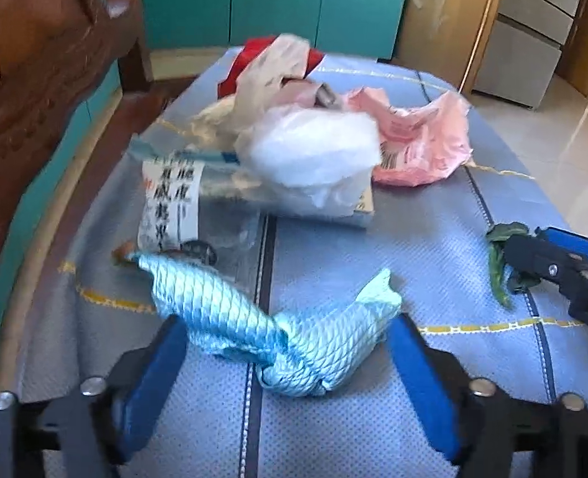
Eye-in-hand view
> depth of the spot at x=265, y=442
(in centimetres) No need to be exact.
The camera is 12cm from the spot at x=265, y=442.
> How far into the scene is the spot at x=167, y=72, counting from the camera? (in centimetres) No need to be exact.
About 128cm from the camera.
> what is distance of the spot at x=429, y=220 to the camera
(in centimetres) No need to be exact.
The camera is 22cm from the spot at x=429, y=220.
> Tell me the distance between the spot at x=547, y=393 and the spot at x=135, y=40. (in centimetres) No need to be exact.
I get 41cm.
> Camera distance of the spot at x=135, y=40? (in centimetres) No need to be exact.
Its depth is about 26cm.
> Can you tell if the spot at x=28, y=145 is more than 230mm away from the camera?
no
